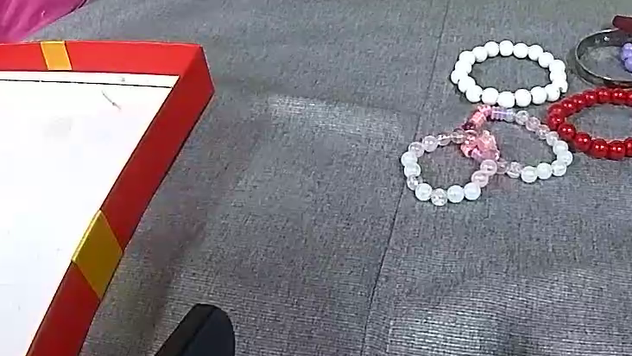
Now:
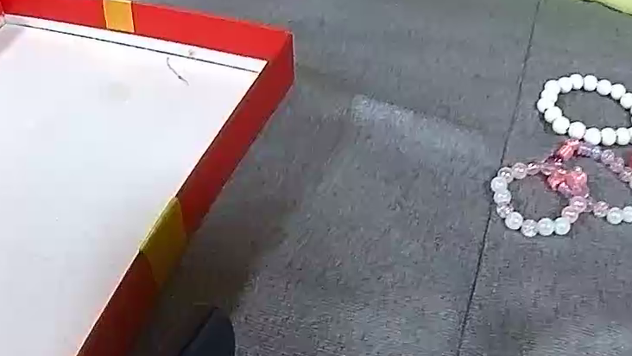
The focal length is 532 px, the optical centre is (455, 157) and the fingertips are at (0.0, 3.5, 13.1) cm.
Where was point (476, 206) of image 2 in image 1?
[388, 183]
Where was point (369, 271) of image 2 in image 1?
[282, 256]
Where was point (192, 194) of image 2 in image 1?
[118, 206]
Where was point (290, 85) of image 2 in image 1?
[211, 95]
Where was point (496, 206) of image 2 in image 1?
[406, 180]
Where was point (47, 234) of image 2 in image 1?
[5, 262]
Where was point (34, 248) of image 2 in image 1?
out of view
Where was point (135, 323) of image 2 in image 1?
[78, 326]
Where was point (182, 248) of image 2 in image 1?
[117, 255]
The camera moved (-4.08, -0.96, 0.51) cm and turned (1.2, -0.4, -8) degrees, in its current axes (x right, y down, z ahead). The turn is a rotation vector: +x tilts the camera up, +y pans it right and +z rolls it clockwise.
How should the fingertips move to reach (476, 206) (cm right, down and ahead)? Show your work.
In image 1: (388, 183)
Lens distortion: small
With the camera's turn undone = (388, 183) rotated by (-1.2, 0.4, 8) degrees = (388, 185)
Parallax in x = 388 − 476 = -88 px
Pixels from centre = 388 − 455 = -67 px
Depth = (focal length × move right − pixels from centre × move ahead) ÷ parallax = (532 × (-4.08) − (-67) × 0.51) ÷ (-88) = (-2170.56 − (-34.17)) ÷ (-88) = -2136.39 ÷ (-88) = 24.3 cm
Right of the camera = (x − centre x) × depth ÷ focal length = (476 − 455) × 24.3 ÷ 532 = 1.0 cm
Down from the camera = (y − centre y) × depth ÷ focal length = (206 − 157) × 24.3 ÷ 532 = 2.2 cm
From the fingertips = (right, down, depth) − fingertips = (1.0, 2.2, 24.3) − (0.0, 3.5, 13.1) = (1.0, -1.3, 11.2) cm
Would the fingertips close on that exact spot? no
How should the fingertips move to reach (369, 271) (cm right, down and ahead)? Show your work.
In image 1: (282, 256)
Lens distortion: too large to triangulate
Depth by eye ≈ 20.1 cm
Right of the camera = (x − centre x) × depth ÷ focal length = (369 − 455) × 20.1 ÷ 532 = -3.2 cm
Down from the camera = (y − centre y) × depth ÷ focal length = (271 − 157) × 20.1 ÷ 532 = 4.3 cm
From the fingertips = (right, down, depth) − fingertips = (-3.2, 4.3, 20.1) − (0.0, 3.5, 13.1) = (-3.2, 0.8, 7.0) cm
Would the fingertips close on that exact spot? no
